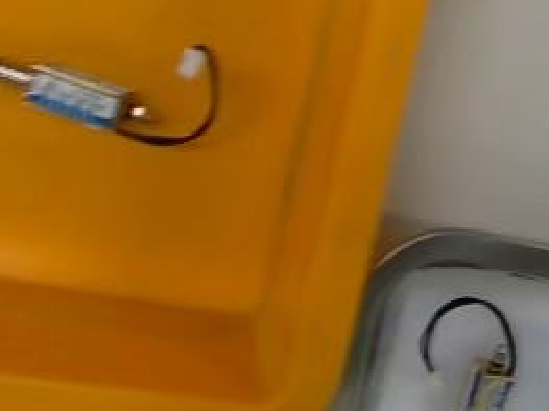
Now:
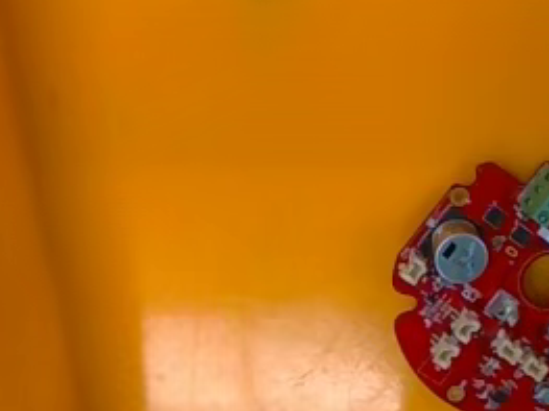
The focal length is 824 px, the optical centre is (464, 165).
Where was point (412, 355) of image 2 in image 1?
out of view
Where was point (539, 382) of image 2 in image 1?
out of view
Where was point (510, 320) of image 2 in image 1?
out of view
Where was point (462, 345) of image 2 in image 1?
out of view
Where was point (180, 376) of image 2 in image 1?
out of view
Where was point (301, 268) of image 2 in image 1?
out of view
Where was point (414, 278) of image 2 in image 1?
out of view
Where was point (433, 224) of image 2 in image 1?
out of view
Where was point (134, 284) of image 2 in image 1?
out of view
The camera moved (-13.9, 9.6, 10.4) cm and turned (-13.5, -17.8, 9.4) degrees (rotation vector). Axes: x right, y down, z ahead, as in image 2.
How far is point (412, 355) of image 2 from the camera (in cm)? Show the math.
Same point in image 1: out of view, so can't triangulate
Depth by eye ≈ 27.2 cm
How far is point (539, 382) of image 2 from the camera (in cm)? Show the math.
Same point in image 1: out of view, so can't triangulate
Depth by eye ≈ 27.7 cm
